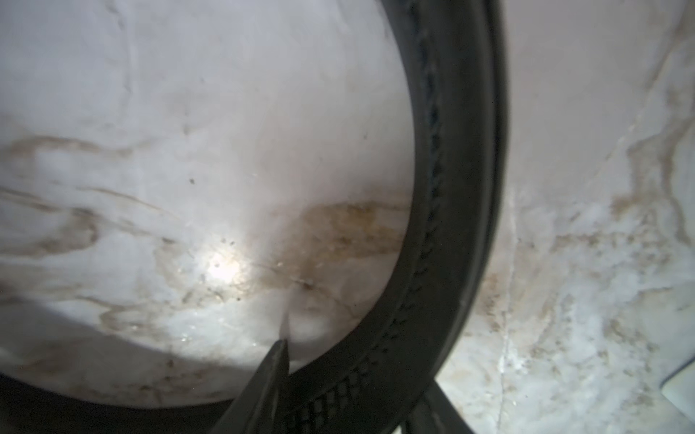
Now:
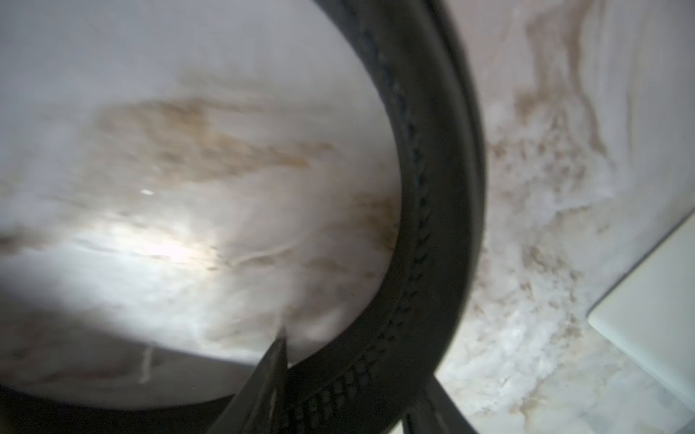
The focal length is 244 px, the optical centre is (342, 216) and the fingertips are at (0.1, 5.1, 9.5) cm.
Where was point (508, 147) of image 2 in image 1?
[601, 237]
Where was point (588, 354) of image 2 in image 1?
[659, 424]
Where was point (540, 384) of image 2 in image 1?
out of view
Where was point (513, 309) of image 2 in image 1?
[588, 373]
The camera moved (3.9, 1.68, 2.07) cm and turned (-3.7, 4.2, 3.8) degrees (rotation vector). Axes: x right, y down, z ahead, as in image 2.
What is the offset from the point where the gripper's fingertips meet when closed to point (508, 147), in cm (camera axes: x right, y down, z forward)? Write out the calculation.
Match in image 1: (601, 237)
Lens distortion: small
Corrected for the turn = (601, 237) rotated by (3.7, -4.2, -3.8) degrees = (566, 205)
Shift in x = 566 - 508 = 58 px
Pixels from centre = 566 - 342 = 224 px
Depth = (focal length * move right - pixels from centre * move ahead) / shift = (244 * 3.9 - 224 * 2.07) / 58 = (951.6 - 463.68) / 58 = 487.92 / 58 = 8.4 cm
Right of the camera: about 5.7 cm
Down from the camera: about -2.2 cm
From the fingertips = (right, down, depth) - fingertips = (5.7, -2.2, 8.4) - (0.1, 5.1, 9.5) = (5.6, -7.3, -1.1) cm
Would closing now pinch that exact spot? no
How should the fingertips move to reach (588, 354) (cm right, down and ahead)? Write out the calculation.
Match in image 1: (659, 424)
Lens distortion: small
Corrected for the turn = (659, 424) rotated by (3.7, -4.2, -3.8) degrees = (613, 365)
Shift in x = 613 - 588 = 25 px
Pixels from centre = 613 - 342 = 271 px
Depth = (focal length * move right - pixels from centre * move ahead) / shift = (244 * 3.9 - 271 * 2.07) / 25 = (951.6 - 560.97) / 25 = 390.63 / 25 = 15.6 cm
Right of the camera: about 15.8 cm
Down from the camera: about 8.3 cm
From the fingertips = (right, down, depth) - fingertips = (15.8, 8.3, 15.6) - (0.1, 5.1, 9.5) = (15.7, 3.2, 6.1) cm
Would closing now pinch that exact spot? no
